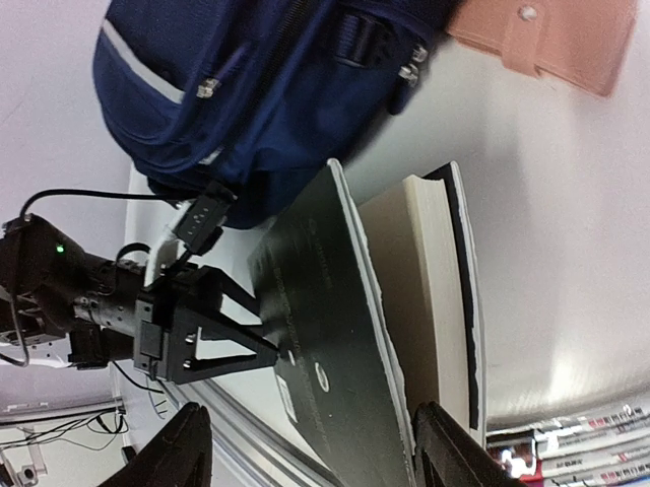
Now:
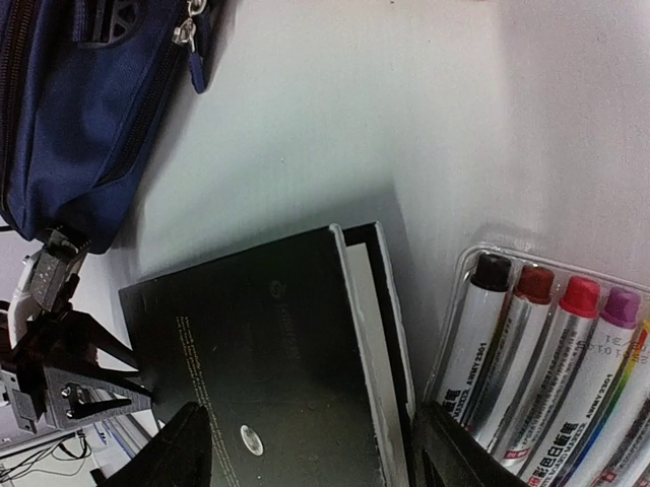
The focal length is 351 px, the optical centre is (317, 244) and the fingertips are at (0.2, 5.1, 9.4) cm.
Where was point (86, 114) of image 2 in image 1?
[323, 112]
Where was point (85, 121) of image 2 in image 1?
[320, 117]
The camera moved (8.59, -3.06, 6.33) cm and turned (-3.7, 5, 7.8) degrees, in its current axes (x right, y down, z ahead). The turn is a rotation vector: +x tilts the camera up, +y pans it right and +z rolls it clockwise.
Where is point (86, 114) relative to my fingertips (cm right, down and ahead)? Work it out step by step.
Same point in image 1: (323, 112)
Lens distortion: too large to triangulate
Depth by eye ~ 13.5 cm
Right of the camera ~ -11.1 cm
Down from the camera ~ -6.3 cm
Offset = (right, down, depth) - fingertips = (-11.1, -6.3, 13.5) - (0.2, 5.1, 9.4) = (-11.3, -11.4, 4.1) cm
Would closing now pinch that exact spot? no
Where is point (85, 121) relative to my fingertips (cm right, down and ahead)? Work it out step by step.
Same point in image 1: (320, 117)
Lens distortion: too large to triangulate
Depth by eye ~ 13.7 cm
Right of the camera ~ -11.2 cm
Down from the camera ~ -6.0 cm
Offset = (right, down, depth) - fingertips = (-11.2, -6.0, 13.7) - (0.2, 5.1, 9.4) = (-11.4, -11.1, 4.3) cm
Would closing now pinch that exact spot? no
